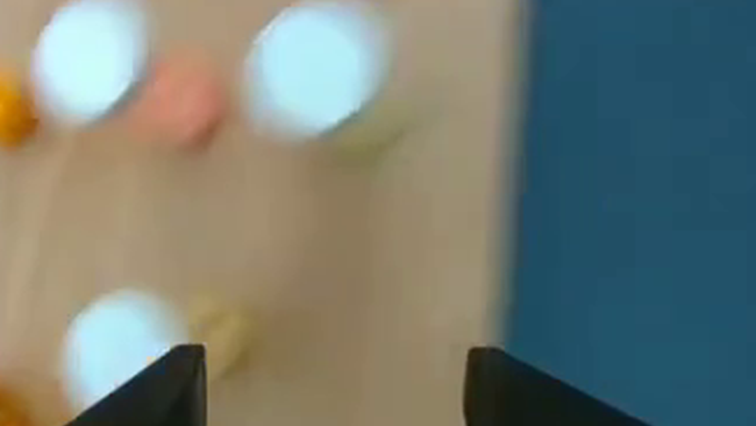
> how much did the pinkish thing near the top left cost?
can't tell what it cost from a photo.
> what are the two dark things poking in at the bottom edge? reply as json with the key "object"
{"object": "gripper fingers"}
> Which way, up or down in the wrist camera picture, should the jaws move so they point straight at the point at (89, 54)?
Should be up.
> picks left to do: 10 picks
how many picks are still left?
there are 10 picks left.
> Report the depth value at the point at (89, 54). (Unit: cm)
Roughly 16.8 cm.
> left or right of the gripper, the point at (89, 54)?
Left.
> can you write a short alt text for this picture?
a blurry view of pale round shapes and colourful blobs on a tan surface, with a plain blue area on the right.
